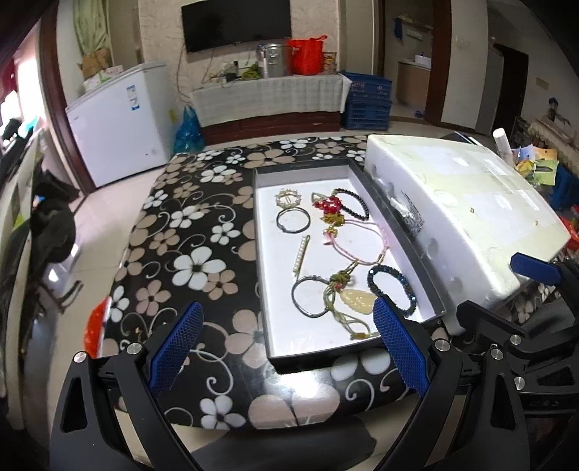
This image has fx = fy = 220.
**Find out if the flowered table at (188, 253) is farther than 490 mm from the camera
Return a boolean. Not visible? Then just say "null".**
False

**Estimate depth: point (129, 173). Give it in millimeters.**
1393 mm

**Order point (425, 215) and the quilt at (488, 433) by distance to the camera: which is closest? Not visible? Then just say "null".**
null

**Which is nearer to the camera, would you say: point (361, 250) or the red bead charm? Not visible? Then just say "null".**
Point (361, 250)

